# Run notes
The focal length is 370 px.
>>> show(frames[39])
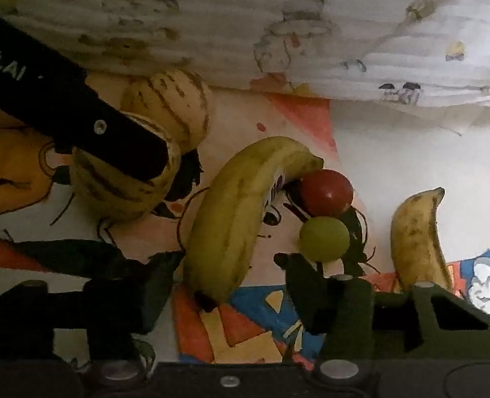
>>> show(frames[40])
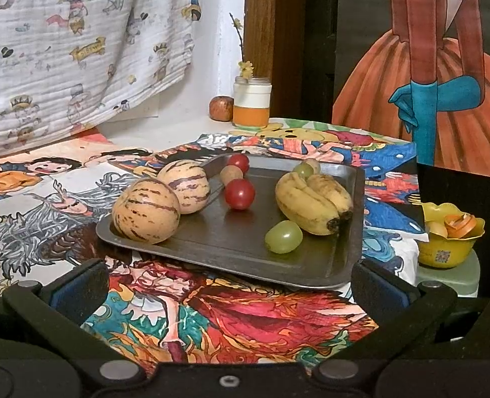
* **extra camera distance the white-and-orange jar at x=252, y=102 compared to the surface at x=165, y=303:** 54.6 centimetres.
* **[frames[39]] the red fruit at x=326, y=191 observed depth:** 21.3 centimetres.
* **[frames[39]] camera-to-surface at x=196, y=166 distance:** 22.3 centimetres.
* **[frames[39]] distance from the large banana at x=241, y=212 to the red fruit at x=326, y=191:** 6.5 centimetres.
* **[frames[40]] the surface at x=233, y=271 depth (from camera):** 23.4 centimetres.
